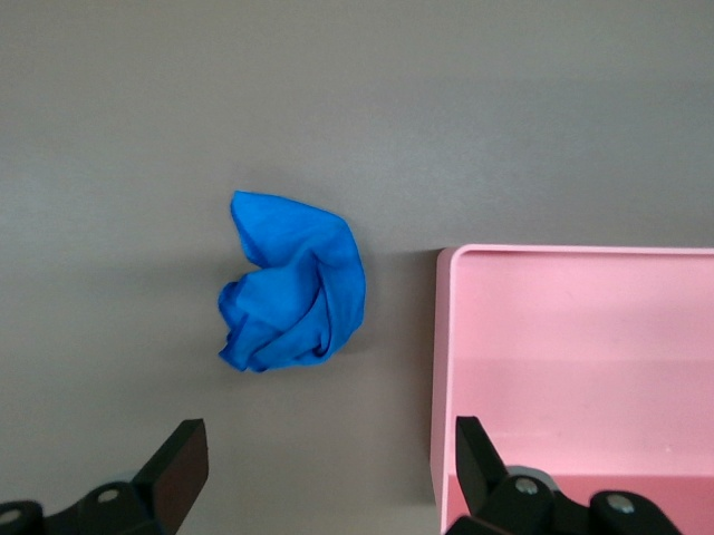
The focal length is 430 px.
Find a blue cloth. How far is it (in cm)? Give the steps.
Location: (293, 311)
Edge pixels: (284, 367), (303, 205)
Apparent size = √((303 - 284)² + (367 - 205)²) = 163 px
Real size ≈ 14.4 cm
Depth = focal length × real size / apparent size = 430 × 14.4 / 163 = 38.0 cm
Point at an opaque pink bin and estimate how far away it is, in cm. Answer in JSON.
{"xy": [576, 350], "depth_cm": 40.2}
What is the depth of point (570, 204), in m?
0.39
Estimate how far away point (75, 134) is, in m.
0.38
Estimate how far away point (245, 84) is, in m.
0.38
